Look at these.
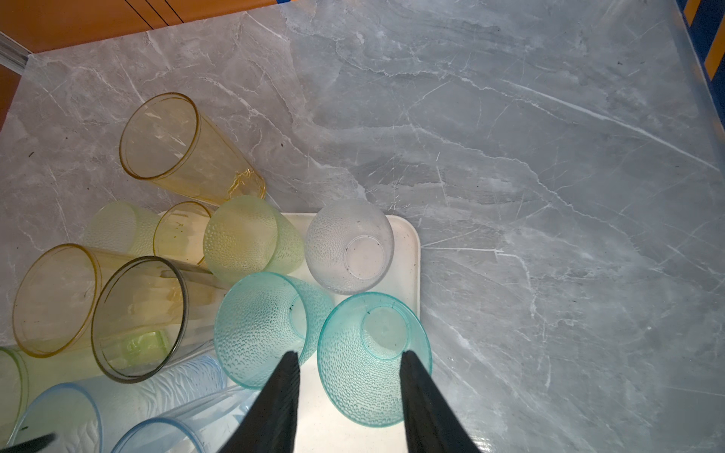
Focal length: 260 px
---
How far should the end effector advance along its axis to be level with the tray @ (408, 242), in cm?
Around 19.3 centimetres forward.

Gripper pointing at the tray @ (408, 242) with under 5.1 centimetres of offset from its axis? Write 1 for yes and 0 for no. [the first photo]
0

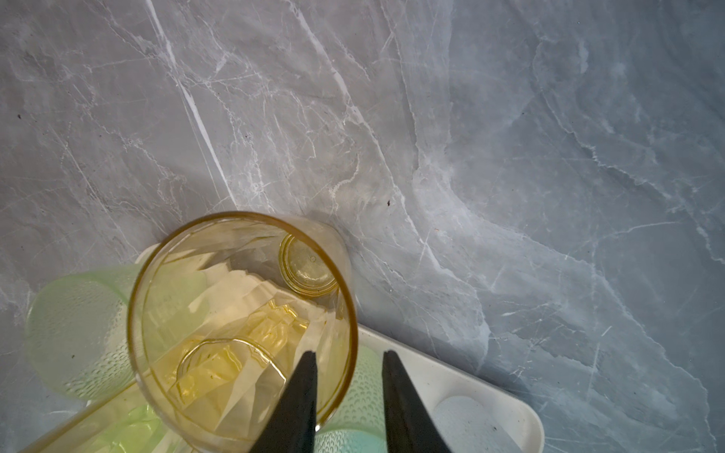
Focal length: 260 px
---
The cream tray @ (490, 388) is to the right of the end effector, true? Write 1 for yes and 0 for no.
1

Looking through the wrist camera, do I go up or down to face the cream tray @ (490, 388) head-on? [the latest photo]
I'd say down.

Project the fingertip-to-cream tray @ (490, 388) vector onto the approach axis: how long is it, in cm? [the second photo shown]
Roughly 7.2 centimetres.

